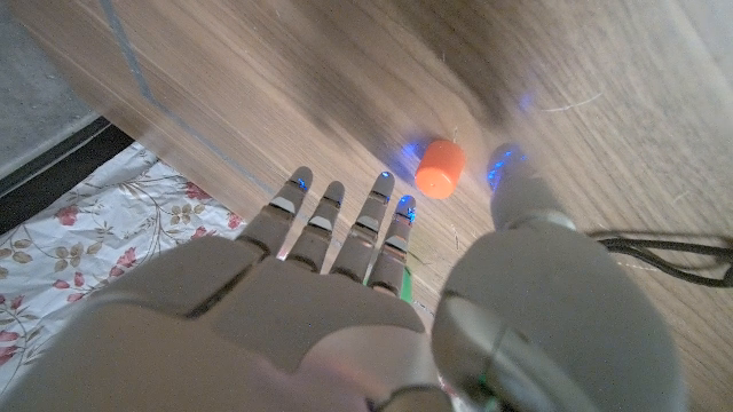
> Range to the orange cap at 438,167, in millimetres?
151 mm
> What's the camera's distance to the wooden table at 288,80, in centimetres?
19.0 cm
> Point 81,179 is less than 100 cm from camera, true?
Yes
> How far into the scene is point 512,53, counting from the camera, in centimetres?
11.3 cm
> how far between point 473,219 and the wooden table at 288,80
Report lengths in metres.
0.172 m
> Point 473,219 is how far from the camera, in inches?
8.0 in
